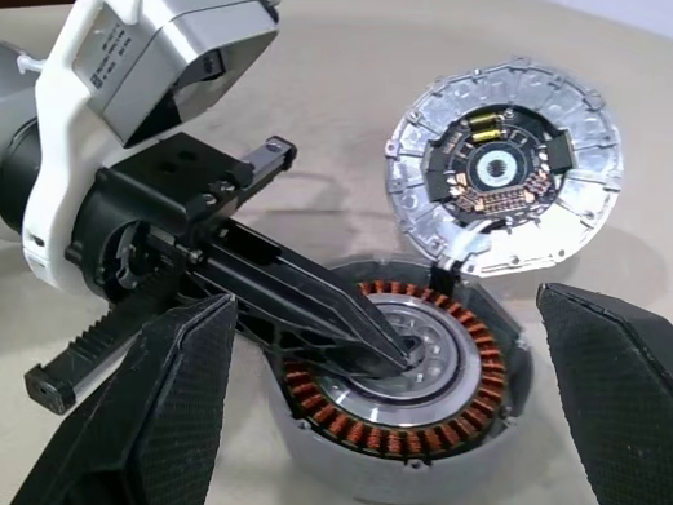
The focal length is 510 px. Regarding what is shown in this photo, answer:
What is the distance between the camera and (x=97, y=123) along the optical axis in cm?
13.6

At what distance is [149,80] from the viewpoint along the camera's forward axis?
12.2 cm

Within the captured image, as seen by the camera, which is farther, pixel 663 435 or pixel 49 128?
pixel 49 128

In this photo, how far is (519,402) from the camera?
0.157 m

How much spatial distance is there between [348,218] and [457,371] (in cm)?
12.1

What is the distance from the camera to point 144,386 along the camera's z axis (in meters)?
0.066

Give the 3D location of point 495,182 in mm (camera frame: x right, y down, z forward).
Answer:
(65, -28, 211)

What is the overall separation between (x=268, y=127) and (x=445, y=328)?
8.85 inches

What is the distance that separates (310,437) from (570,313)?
85 mm

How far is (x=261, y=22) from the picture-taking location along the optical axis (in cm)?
13.9

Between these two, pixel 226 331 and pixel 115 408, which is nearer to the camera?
pixel 115 408

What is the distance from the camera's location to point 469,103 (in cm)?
22.0

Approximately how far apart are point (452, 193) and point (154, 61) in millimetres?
134

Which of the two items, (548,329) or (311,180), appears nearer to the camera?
(548,329)

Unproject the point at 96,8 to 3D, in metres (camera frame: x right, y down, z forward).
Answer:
(-0.054, -0.055, 0.118)

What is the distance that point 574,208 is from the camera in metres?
0.195

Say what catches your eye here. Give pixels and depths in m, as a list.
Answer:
- motor housing [401, 381]: 0.163 m

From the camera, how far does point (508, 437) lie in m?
0.144
